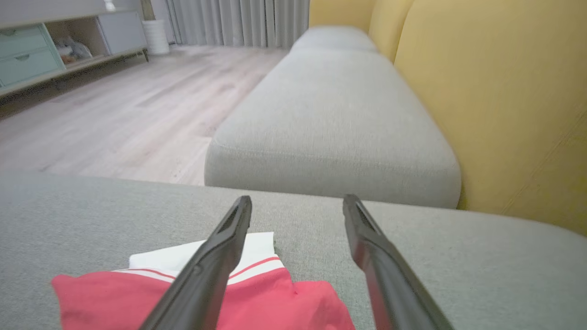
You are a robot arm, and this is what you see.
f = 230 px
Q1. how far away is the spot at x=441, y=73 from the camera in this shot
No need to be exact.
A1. 67cm.

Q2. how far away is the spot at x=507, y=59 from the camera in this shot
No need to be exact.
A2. 42cm.

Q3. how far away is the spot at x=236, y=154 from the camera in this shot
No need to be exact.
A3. 48cm.

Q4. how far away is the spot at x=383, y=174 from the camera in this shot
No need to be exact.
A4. 44cm.

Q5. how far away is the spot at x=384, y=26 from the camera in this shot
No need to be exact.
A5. 147cm.

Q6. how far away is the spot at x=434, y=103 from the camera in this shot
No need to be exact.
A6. 68cm.

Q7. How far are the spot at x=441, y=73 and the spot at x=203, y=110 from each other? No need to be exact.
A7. 128cm.

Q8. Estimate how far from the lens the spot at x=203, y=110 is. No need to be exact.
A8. 147cm.

